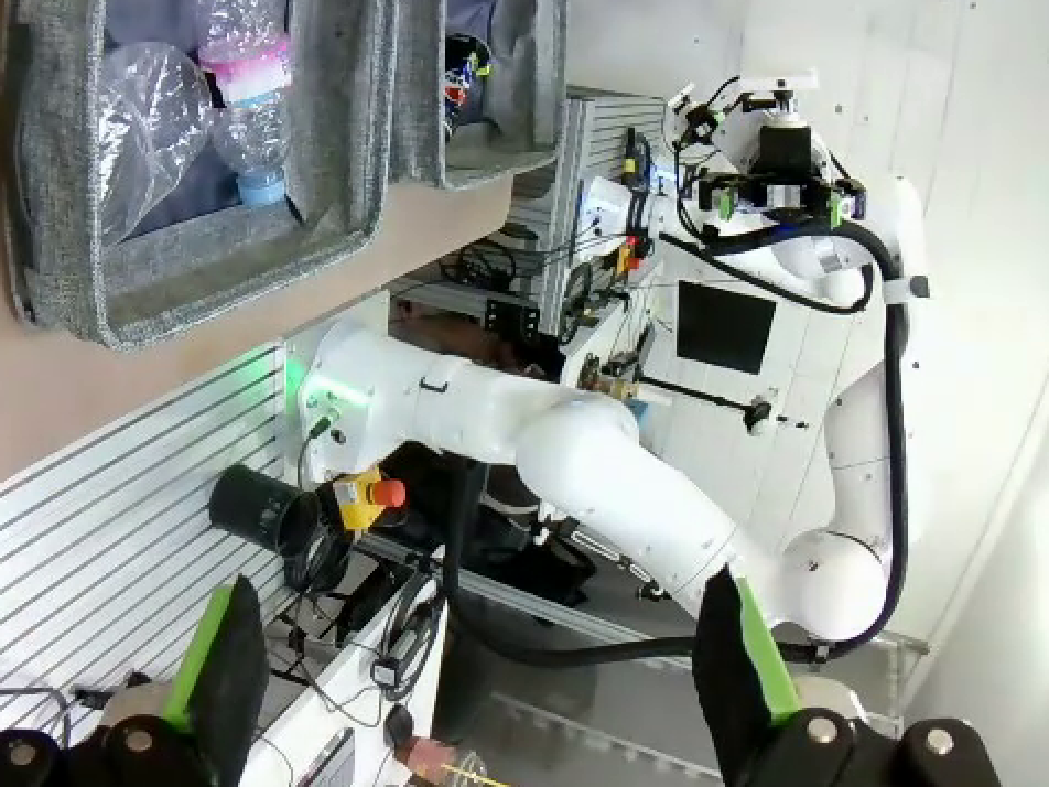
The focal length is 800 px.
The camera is 14.7 inches above the table.
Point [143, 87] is 1.6 inches above the table.
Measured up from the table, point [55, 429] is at 0.0 inches.
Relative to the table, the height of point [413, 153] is 2.3 inches.
